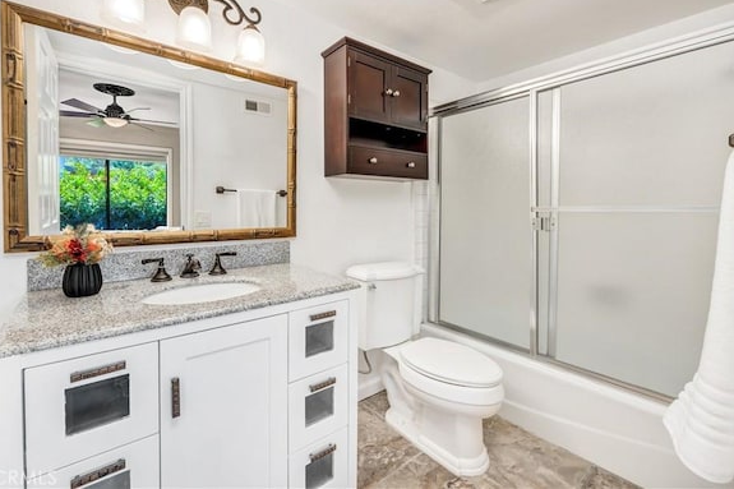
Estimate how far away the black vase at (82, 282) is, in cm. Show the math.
Edges: (62, 280), (103, 280)
True span ≈ 12.9 cm
Span in the image = 103 - 62 = 41 px
Focal length ≈ 340 px
Distance = focal length * true span / span in the image = 340 * 12.9 / 41 = 107.0 cm
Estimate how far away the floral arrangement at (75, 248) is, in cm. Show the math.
Edges: (40, 253), (112, 248)
True span ≈ 22.6 cm
Span in the image = sqrt((112 - 40)^2 + (253 - 248)^2) = 72 px
Distance = focal length * true span / span in the image = 340 * 22.6 / 72 = 106.7 cm
